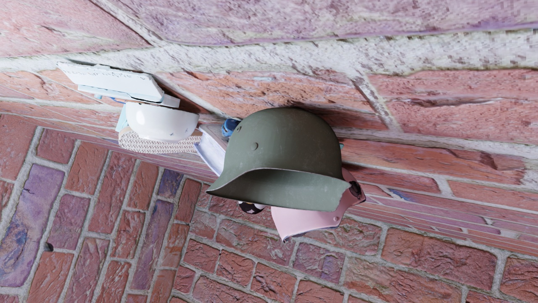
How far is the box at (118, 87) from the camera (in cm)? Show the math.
Edges: (56, 63), (178, 107)
Actual size ≈ 24.7 cm
Apparent size = √((178 - 56)² + (107 - 63)²) = 130 px
Focal length ≈ 390 px
Depth = focal length × actual size / apparent size = 390 × 24.7 / 130 = 74.1 cm
